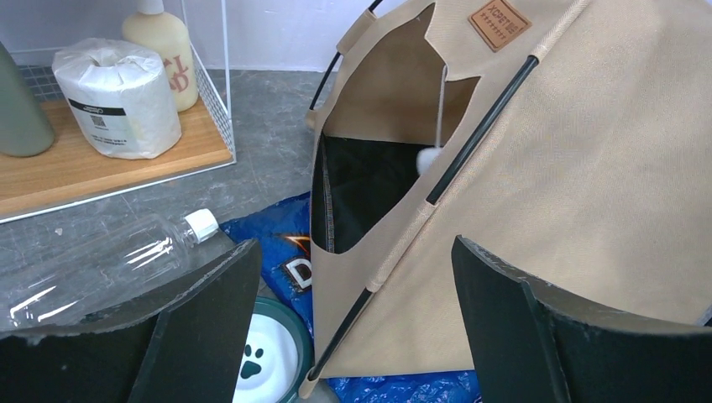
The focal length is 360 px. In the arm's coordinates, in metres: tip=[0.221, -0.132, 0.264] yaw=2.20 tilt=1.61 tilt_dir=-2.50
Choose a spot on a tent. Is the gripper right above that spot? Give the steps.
Tent: at (564, 180)
Where the gripper would land: (311, 383)
Error right in the image ≈ 0.169 m
Error up in the image ≈ 0.110 m
Image right, in the arm's axes = (cos(yaw), sin(yaw)) = (cos(2.20), sin(2.20)) = (-0.589, 0.808)
Image up, in the arm's axes = (-sin(yaw), cos(yaw)) = (-0.808, -0.589)
Move = error right × image right + error up × image up = 0.169 × (-0.589, 0.808) + 0.110 × (-0.808, -0.589) = (-0.188, 0.072) m
Goal = tip + move = (0.221, -0.132) + (-0.188, 0.072) = (0.033, -0.060) m
Distance to move = √((-0.188)² + 0.072²) = 0.201 m
Lined up (within 0.02 m)? 0.201 ≥ 0.02, so no
